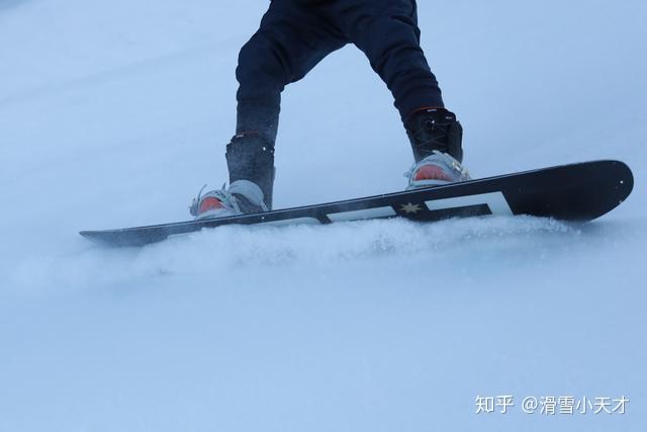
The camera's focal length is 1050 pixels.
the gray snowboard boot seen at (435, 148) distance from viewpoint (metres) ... 3.01
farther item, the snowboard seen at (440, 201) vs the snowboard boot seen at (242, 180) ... snowboard boot
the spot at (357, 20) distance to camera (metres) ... 3.34
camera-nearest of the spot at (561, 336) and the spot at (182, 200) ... spot at (561, 336)
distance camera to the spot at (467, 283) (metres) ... 2.51
